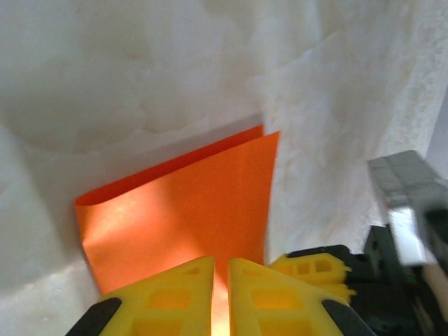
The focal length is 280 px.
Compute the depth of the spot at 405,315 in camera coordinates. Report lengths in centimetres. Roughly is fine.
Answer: Roughly 13 centimetres.
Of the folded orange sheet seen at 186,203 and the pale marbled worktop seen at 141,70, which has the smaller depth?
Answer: The pale marbled worktop is the nearer one.
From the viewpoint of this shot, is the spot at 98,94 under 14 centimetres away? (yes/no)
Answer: yes
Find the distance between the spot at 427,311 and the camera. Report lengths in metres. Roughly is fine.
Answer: It's roughly 0.13 metres from the lens.
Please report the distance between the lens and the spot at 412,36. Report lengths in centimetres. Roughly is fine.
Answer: Depth: 28 centimetres.
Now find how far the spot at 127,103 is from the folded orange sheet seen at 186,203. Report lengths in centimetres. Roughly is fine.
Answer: About 5 centimetres, straight-line.
